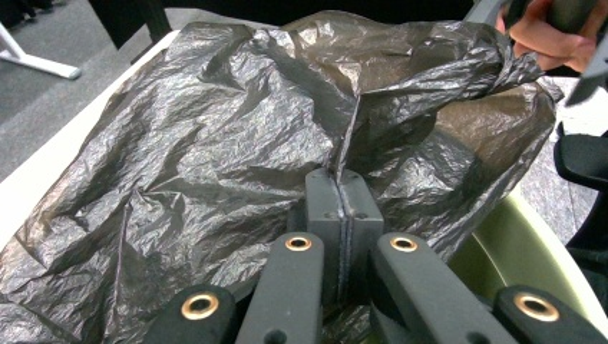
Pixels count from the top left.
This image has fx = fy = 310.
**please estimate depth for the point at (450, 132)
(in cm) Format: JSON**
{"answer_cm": 12.1}

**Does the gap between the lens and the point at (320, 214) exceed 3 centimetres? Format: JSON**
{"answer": true}

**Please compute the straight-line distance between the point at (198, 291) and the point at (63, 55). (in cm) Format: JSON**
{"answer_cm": 217.5}

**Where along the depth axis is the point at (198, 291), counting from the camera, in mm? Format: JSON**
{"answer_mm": 60}

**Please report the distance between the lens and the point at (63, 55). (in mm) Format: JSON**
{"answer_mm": 1682}

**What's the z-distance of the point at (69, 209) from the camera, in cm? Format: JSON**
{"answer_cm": 13.5}

